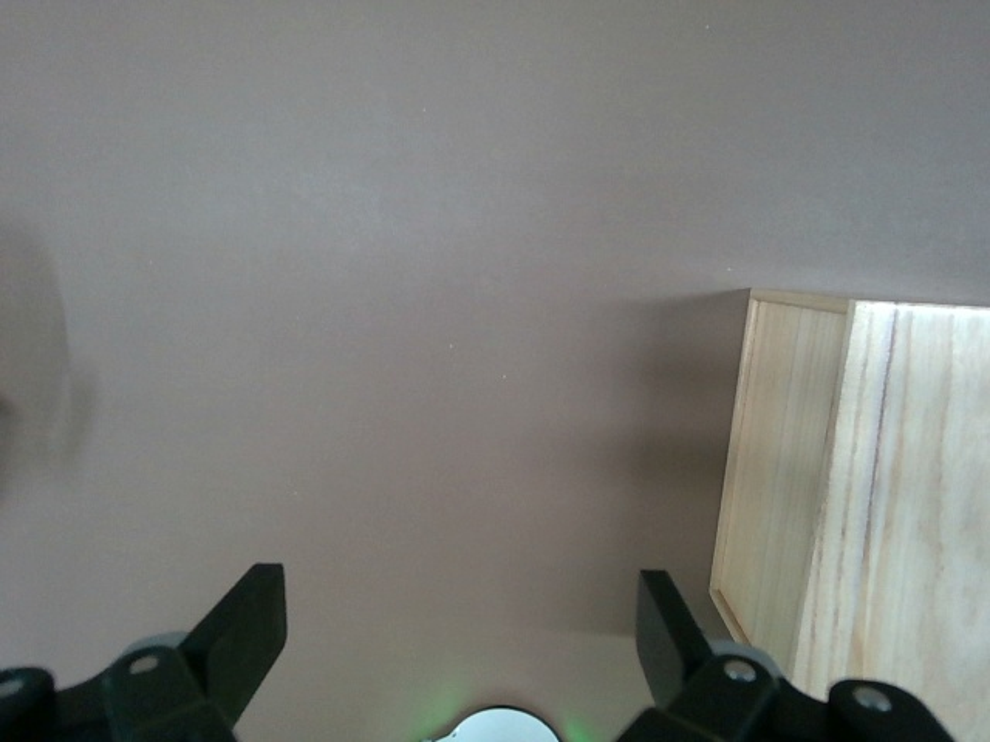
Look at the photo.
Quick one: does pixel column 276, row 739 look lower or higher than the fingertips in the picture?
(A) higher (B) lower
B
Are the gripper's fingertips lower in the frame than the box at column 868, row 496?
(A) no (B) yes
B
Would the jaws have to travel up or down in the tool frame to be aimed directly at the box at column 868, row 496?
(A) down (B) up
A
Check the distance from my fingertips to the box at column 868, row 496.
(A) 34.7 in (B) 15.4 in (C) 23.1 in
B
